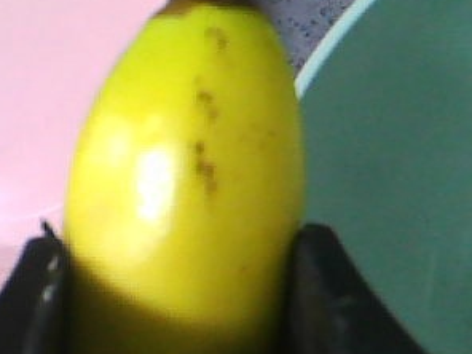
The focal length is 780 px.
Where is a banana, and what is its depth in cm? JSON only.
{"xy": [184, 195], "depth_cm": 9.1}
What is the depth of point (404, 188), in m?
0.206
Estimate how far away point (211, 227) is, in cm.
9.1
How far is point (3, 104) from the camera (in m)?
0.341
